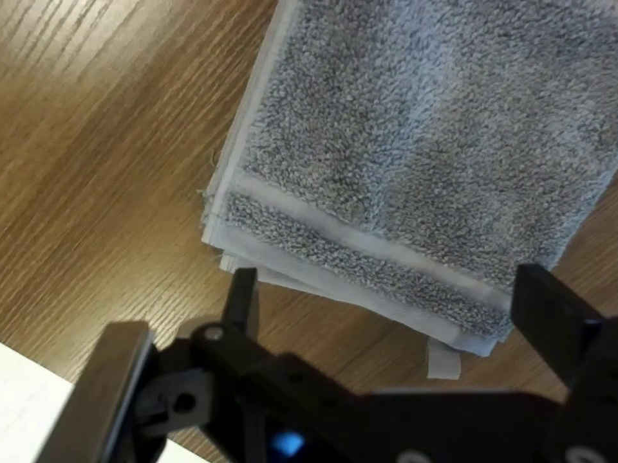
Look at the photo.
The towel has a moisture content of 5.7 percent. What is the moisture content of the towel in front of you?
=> 5.7 percent
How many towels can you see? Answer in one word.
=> One
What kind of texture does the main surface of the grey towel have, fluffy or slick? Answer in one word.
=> Fluffy
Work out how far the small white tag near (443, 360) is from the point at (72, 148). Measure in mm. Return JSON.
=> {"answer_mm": 225}
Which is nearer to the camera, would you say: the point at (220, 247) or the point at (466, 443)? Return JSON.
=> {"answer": "point at (466, 443)"}
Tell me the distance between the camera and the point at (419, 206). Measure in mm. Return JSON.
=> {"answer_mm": 221}
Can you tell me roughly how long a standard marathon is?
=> A standard marathon is about 42.2 kilometres long.
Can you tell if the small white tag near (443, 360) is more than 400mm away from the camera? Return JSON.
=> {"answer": false}
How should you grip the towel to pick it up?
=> Pinch a folded edge
